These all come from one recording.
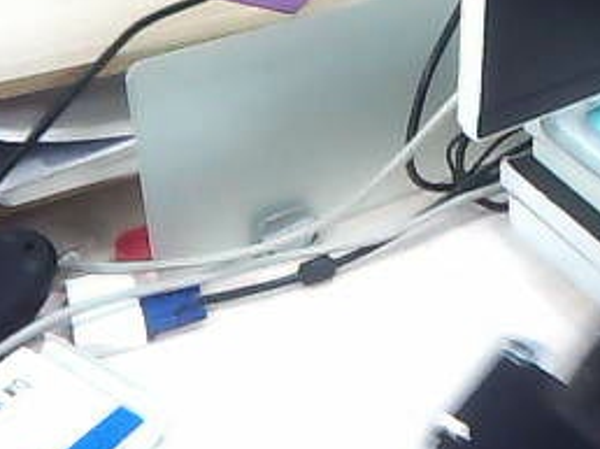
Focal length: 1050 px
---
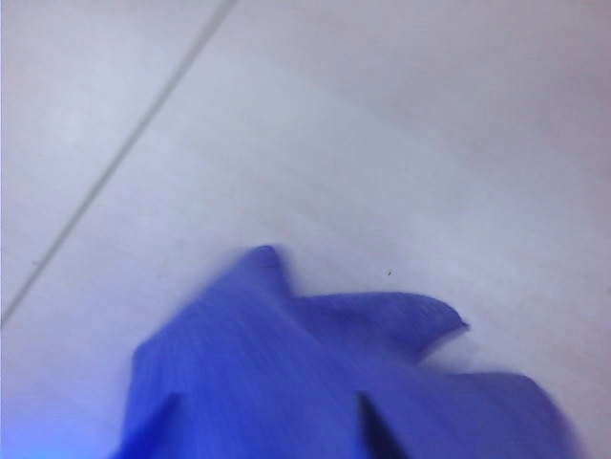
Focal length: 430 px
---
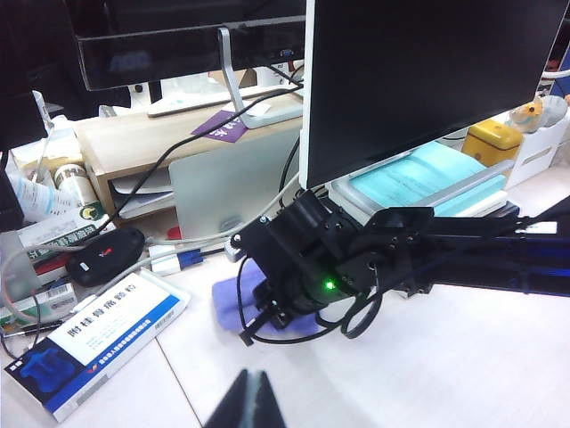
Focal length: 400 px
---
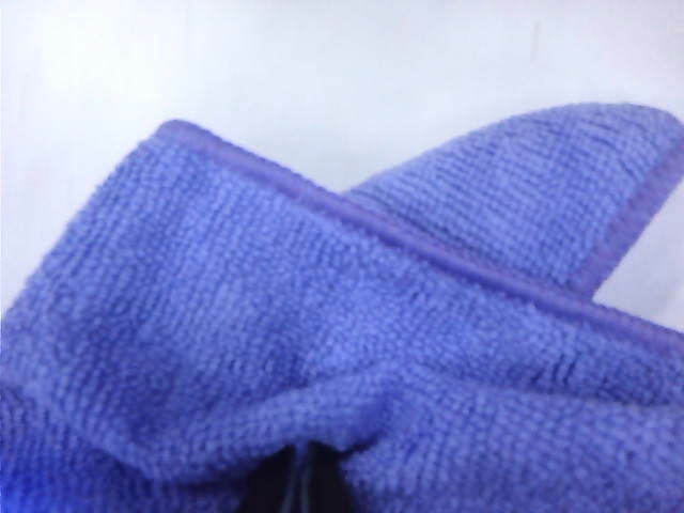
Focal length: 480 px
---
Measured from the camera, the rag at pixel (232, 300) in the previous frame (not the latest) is 55.8 centimeters away.
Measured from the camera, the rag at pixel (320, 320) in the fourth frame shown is 9.9 centimeters away.
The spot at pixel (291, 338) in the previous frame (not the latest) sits 53.1 centimeters from the camera.
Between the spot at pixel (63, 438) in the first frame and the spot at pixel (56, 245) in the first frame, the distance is 17.2 centimeters.
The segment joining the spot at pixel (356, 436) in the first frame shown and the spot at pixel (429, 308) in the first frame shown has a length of 11.1 centimeters.
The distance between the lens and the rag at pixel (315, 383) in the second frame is 20.9 centimeters.
